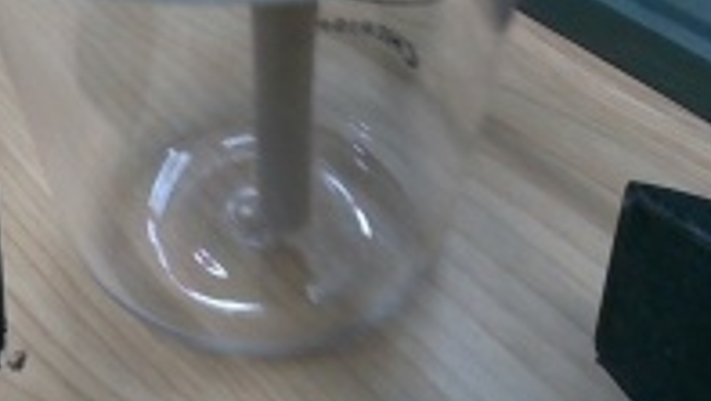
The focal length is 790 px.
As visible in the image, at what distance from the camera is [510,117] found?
0.588 feet

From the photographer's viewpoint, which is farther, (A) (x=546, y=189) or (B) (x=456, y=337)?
(A) (x=546, y=189)

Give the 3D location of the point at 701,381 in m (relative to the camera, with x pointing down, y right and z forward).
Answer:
(0.018, 0.034, 0.085)

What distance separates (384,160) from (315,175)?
10 millimetres

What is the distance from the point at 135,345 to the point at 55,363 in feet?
0.05

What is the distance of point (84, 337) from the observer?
0.14 m

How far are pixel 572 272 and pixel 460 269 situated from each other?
0.02 m

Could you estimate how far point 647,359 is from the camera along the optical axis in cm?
9.3

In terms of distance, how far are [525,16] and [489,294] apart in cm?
8.2

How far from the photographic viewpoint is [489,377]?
14.0 centimetres

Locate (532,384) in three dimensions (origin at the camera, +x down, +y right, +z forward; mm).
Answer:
(31, 29, 140)

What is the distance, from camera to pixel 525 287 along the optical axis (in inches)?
5.98

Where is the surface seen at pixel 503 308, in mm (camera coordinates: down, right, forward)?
(20, 26, 149)

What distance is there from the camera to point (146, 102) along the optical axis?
98 millimetres

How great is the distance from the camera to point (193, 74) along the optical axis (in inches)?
3.69

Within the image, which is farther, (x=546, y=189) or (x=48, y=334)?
(x=546, y=189)

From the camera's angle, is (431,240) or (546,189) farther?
(546,189)

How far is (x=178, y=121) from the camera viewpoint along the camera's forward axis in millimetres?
101

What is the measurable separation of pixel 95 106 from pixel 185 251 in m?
0.03

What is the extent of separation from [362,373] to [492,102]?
0.07m

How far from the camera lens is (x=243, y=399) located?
0.13 m
